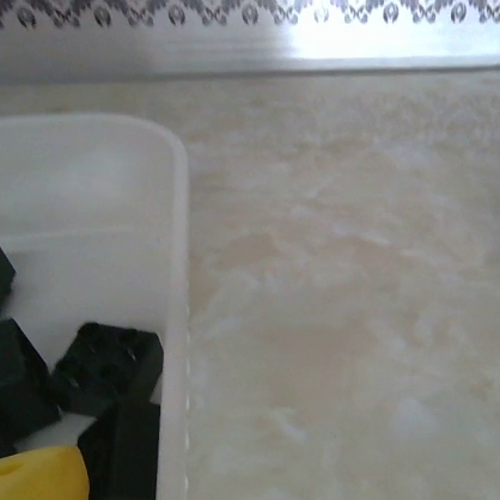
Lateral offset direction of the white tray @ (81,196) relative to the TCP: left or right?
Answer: Left
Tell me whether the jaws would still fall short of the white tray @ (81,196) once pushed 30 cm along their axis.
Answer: No
